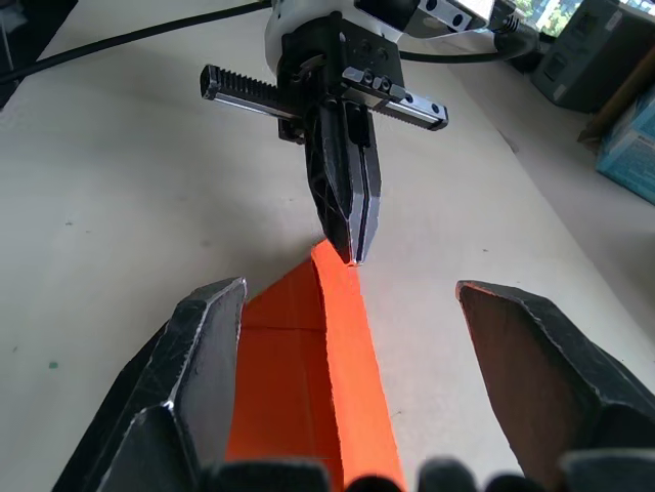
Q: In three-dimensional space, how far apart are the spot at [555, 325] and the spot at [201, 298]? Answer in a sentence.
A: My estimate is 6.6 centimeters.
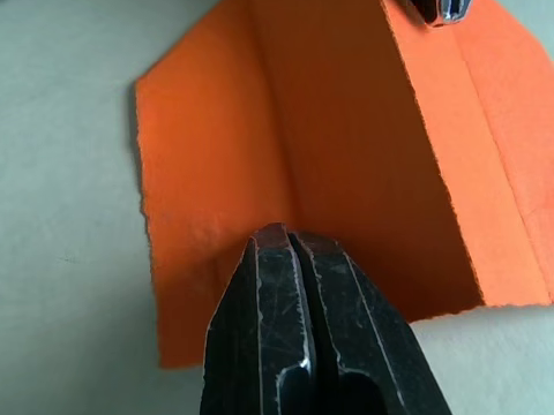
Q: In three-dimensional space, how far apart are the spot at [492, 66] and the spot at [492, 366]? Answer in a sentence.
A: My estimate is 8.0 centimeters.
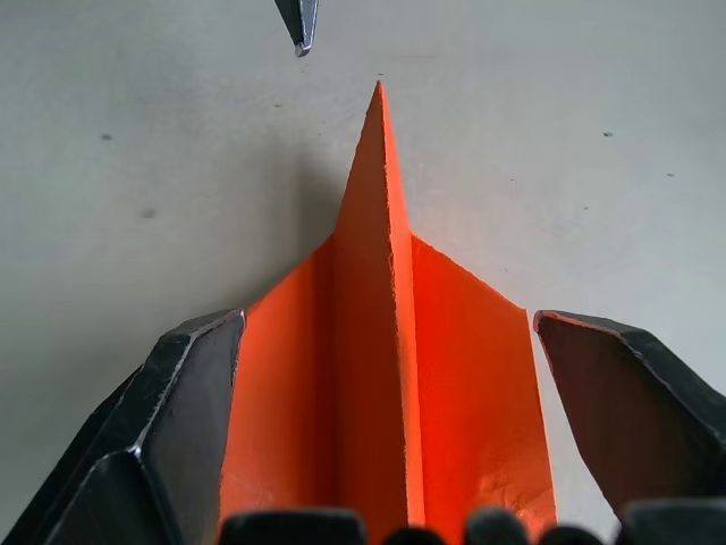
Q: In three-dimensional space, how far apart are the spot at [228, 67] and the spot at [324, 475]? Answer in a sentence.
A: My estimate is 15.4 centimeters.
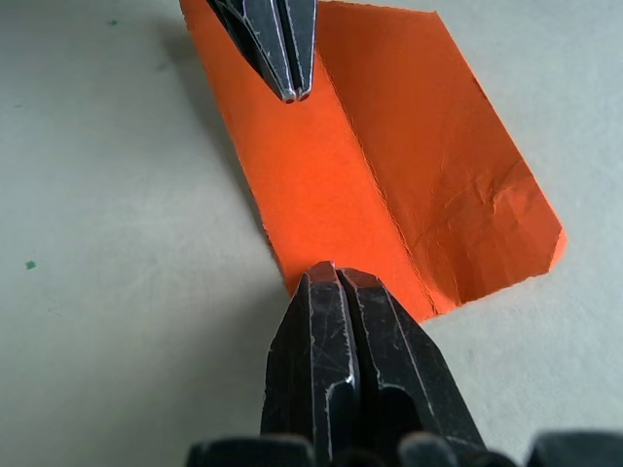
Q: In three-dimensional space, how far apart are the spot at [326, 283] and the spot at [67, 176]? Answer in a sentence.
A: My estimate is 9.8 centimeters.
